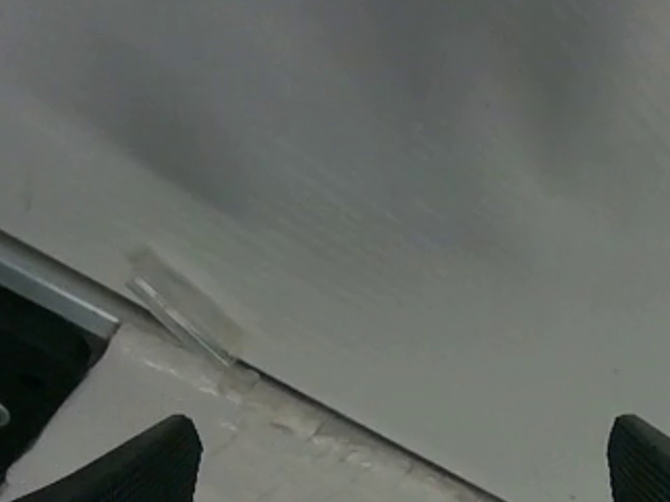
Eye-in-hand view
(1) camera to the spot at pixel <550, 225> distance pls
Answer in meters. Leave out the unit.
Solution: 0.175
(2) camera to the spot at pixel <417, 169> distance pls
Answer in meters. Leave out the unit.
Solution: 0.171
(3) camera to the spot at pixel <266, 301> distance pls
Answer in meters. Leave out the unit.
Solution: 0.201
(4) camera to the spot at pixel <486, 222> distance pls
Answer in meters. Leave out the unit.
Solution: 0.177
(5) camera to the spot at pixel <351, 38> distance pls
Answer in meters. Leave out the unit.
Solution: 0.156
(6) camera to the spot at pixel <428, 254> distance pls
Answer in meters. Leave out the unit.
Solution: 0.185
